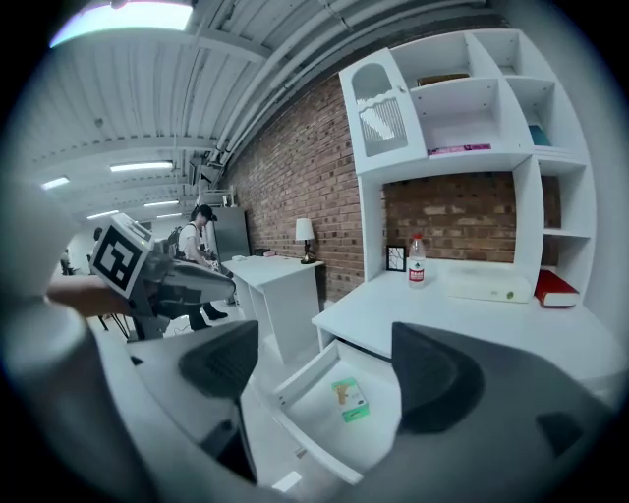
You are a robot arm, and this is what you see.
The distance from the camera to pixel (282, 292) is 1.006 m.
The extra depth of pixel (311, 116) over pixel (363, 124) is 0.551 m.
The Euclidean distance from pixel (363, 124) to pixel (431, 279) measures 0.788 m.
